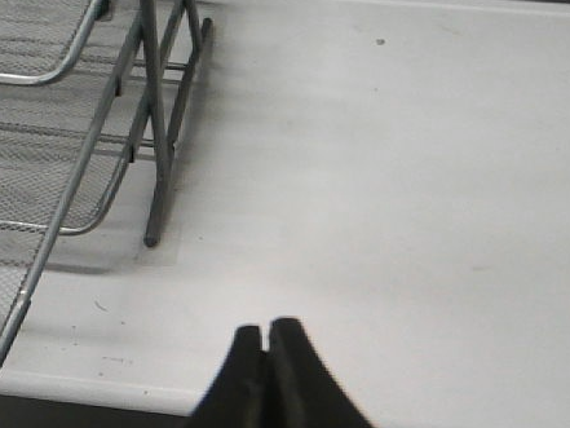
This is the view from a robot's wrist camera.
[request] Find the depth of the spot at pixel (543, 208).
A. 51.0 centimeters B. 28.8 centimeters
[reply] A
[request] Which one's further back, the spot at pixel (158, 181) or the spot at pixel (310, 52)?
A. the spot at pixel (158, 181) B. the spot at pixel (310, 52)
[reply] B
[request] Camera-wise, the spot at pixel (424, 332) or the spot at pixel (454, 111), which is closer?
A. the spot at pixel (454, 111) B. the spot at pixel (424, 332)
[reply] B
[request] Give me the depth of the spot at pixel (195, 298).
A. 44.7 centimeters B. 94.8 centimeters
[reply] A
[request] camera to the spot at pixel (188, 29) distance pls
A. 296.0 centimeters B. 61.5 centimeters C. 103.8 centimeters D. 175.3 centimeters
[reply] B
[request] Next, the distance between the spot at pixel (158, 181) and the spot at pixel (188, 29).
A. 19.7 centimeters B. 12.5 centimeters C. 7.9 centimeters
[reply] A
